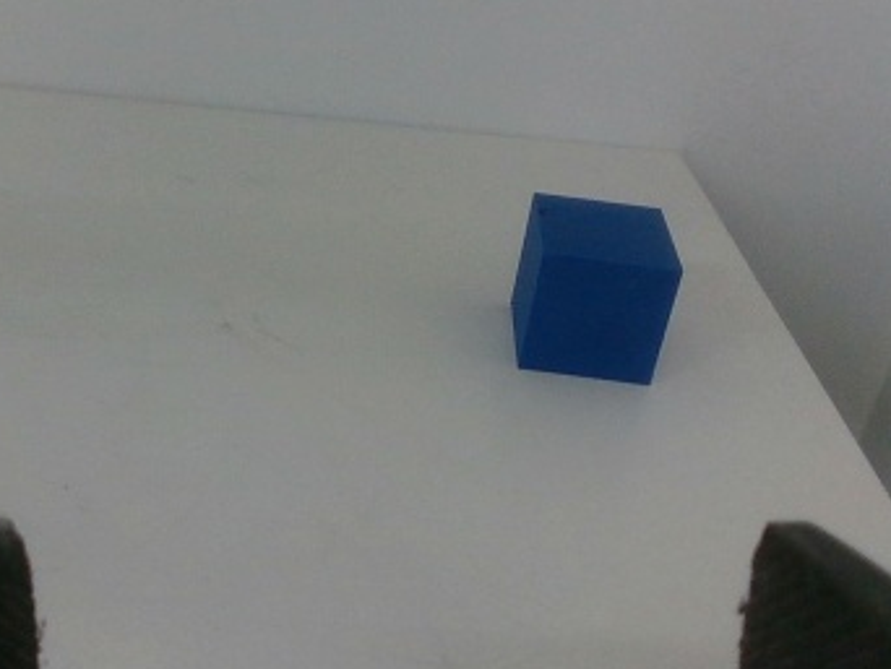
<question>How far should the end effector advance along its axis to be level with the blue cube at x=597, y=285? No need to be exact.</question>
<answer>30 centimeters from the fingertips.</answer>
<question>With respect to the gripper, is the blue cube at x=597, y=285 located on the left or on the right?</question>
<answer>From what I can see, right.</answer>
